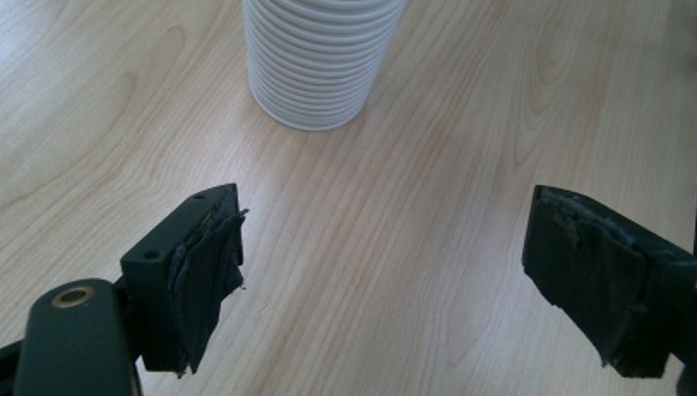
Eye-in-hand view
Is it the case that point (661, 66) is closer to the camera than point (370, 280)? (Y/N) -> N
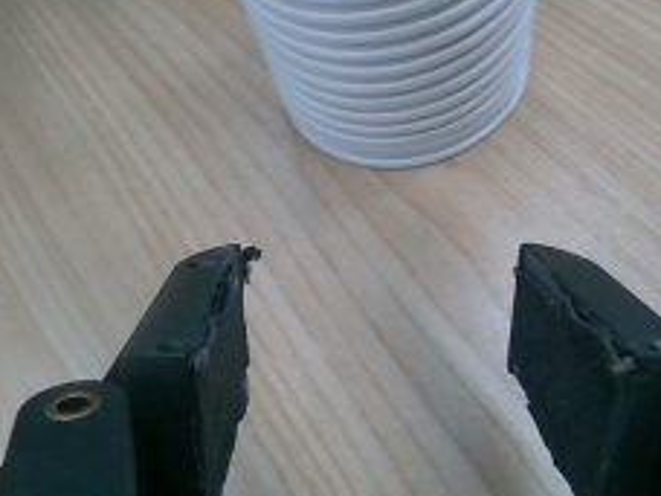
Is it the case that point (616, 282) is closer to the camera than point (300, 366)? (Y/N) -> Y
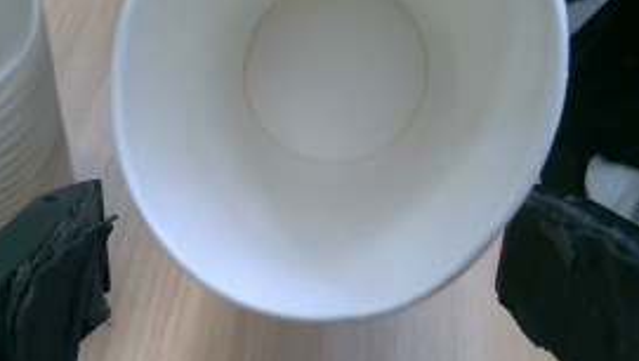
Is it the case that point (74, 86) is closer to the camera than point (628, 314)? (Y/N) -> N
